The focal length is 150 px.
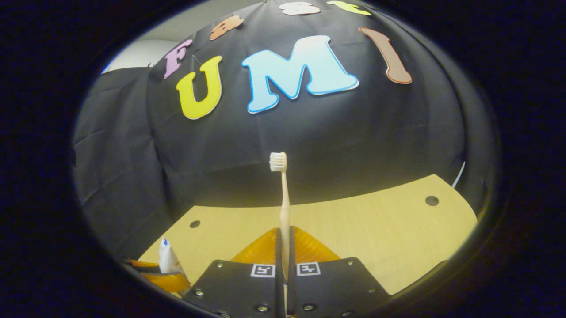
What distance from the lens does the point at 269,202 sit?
516 millimetres

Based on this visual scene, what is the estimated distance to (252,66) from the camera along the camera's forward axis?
395 millimetres

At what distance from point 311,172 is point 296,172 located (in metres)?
0.045

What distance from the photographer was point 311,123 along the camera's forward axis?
0.394 m

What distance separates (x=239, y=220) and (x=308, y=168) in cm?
31.7

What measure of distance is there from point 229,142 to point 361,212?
509mm

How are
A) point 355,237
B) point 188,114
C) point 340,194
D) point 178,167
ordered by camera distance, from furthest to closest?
point 178,167 → point 188,114 → point 340,194 → point 355,237

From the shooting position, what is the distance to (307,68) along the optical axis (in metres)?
0.346

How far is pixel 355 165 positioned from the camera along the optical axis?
40.2 centimetres

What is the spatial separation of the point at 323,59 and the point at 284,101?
216mm

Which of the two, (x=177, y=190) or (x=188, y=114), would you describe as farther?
(x=177, y=190)

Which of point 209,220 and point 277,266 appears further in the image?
point 209,220

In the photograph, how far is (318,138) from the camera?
1.319ft

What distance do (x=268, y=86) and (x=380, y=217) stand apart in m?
0.558

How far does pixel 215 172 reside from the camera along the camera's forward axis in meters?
0.541

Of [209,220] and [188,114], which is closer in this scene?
[209,220]

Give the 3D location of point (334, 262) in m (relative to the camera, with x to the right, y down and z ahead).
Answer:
(0.031, 0.070, 0.064)

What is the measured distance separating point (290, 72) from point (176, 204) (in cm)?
94.4

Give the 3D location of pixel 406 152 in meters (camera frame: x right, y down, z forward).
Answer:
(0.410, -0.039, 0.345)

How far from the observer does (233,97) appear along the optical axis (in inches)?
17.53

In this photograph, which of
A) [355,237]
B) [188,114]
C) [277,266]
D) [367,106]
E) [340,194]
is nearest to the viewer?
[277,266]

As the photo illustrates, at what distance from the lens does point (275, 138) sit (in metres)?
0.437

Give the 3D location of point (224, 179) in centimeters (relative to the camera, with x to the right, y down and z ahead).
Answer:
(-24.1, 8.0, 53.7)
